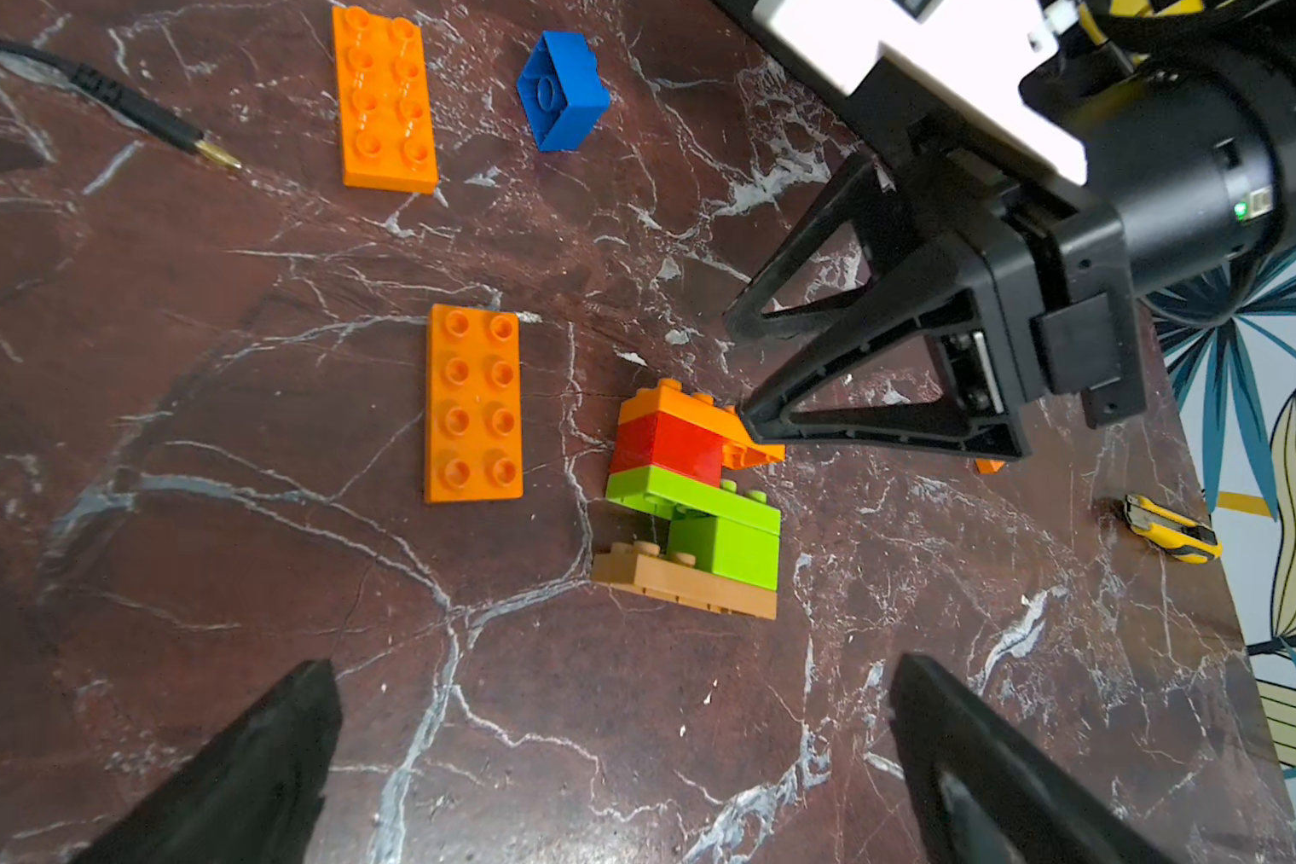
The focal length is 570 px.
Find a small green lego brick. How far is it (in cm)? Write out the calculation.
Pixel: (737, 553)
Edge pixels: (669, 532), (779, 563)
Size in the image = √((779 − 669)² + (563 − 532)²) = 114 px
Real size ≈ 4.6 cm
Depth = focal length × real size / size in the image = 570 × 4.6 / 114 = 23.0 cm
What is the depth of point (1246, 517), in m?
0.588
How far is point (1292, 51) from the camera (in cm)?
15.9
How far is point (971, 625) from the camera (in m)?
0.346
